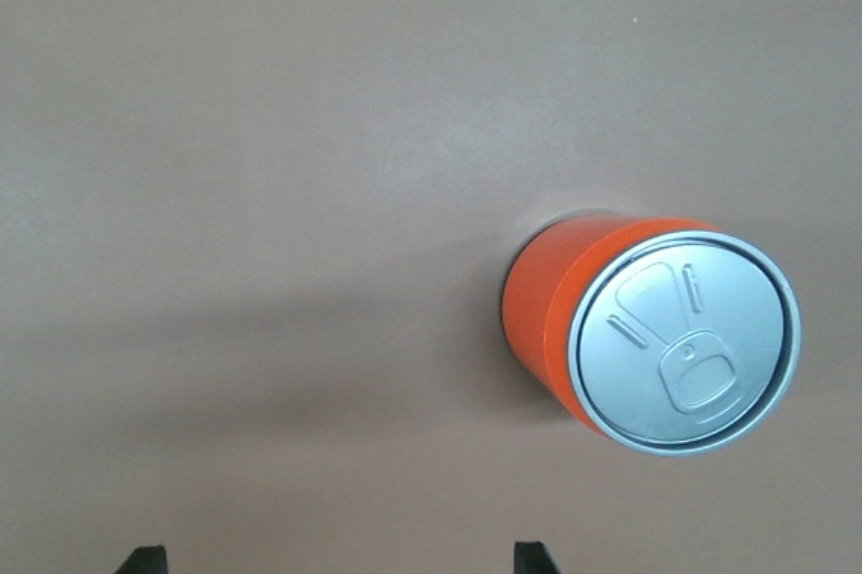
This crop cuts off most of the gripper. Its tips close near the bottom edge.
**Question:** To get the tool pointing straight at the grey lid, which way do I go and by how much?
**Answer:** 228 mm right and 32 mm up.

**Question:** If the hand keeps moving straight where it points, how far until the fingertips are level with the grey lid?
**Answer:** It's 251 mm.

